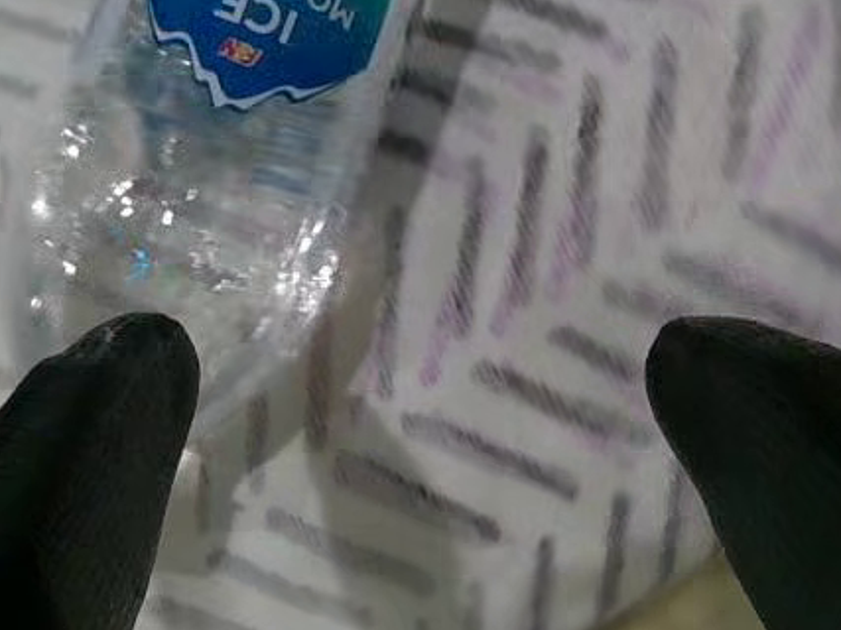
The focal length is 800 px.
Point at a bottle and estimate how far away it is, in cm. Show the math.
Location: (188, 188)
Endpoints: (83, 40), (370, 139)
Size in pixels = √((370 - 83)² + (139 - 40)²) = 304 px
True size ≈ 5.2 cm
Distance = focal length × true size / size in pixels = 800 × 5.2 / 304 = 13.7 cm
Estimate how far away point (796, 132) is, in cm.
15.7
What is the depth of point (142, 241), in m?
0.138
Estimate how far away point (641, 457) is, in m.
0.154
